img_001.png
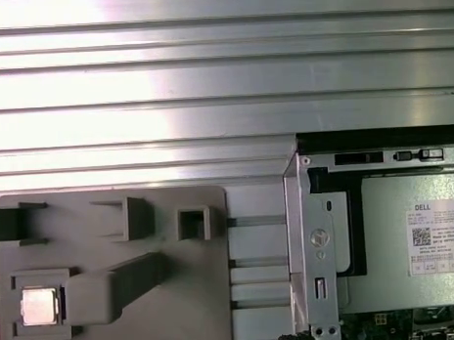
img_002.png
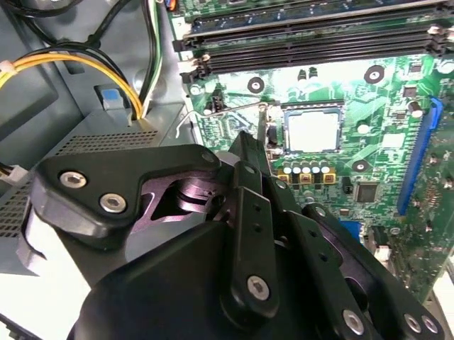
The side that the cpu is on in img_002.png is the right.
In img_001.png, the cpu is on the left.
